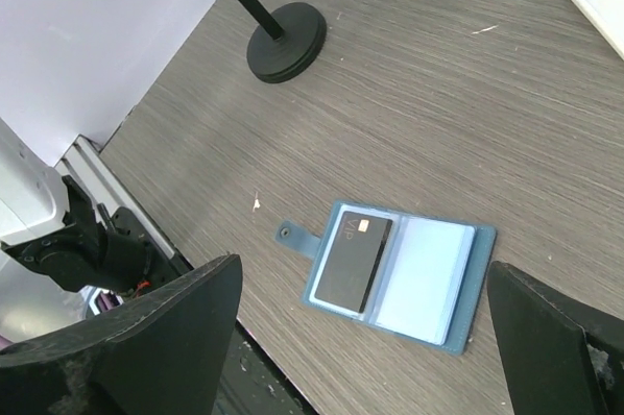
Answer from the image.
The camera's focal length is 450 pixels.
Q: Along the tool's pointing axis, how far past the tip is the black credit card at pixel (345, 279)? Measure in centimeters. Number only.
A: 13.0
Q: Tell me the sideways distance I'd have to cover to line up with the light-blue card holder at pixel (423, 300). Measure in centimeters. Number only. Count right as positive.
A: 4.6
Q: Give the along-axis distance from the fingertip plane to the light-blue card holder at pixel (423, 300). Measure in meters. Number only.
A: 0.095
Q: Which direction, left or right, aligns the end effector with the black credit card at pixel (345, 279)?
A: left
